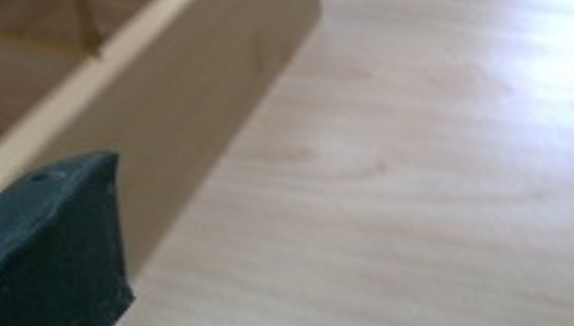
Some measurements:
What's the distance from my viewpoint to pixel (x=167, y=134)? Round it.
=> 24 cm
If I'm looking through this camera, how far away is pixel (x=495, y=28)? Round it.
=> 32 cm
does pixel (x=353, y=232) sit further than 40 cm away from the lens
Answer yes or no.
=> no
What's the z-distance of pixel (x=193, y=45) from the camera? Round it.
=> 24 cm
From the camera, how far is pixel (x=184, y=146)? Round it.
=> 25 cm
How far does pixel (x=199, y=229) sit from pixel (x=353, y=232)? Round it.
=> 6 cm
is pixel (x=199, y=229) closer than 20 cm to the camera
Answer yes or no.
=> no
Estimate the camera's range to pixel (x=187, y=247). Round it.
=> 25 cm
